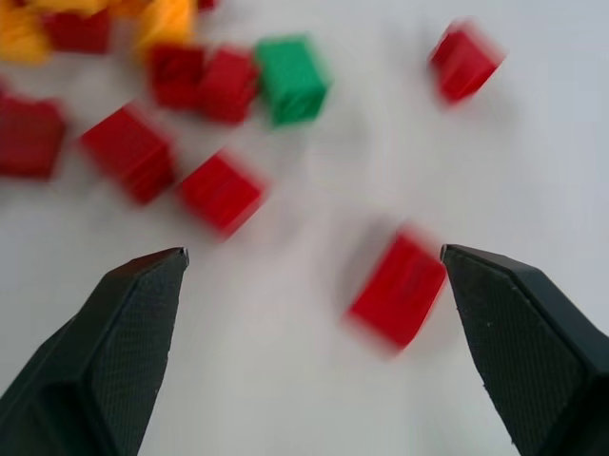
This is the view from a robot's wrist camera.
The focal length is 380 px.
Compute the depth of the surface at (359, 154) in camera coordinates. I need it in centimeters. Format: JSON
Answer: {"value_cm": 23.2}
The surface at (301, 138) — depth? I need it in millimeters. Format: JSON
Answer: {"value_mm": 229}
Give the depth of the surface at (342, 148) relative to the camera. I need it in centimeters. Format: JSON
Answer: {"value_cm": 23.2}
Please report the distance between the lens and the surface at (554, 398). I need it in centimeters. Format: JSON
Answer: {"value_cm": 6.4}
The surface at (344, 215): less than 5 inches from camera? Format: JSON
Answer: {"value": false}
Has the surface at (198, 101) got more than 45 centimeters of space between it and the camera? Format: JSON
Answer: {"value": false}
